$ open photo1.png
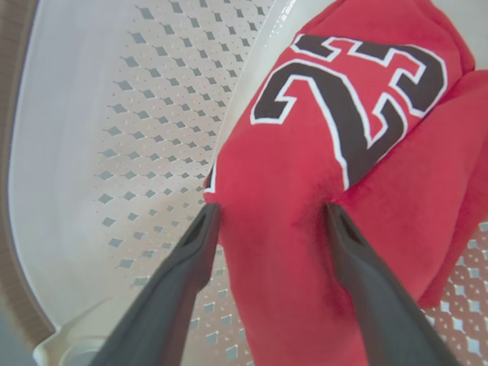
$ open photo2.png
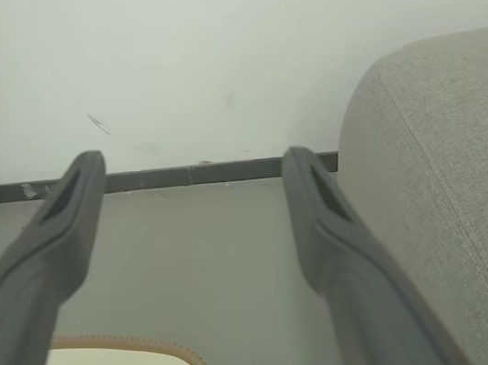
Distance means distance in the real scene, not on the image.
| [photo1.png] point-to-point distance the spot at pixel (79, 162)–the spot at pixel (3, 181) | 0.04 metres. |
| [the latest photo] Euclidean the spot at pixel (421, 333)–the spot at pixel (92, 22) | 0.81 metres. |
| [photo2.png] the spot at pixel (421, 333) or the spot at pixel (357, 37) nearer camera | The spot at pixel (421, 333). |
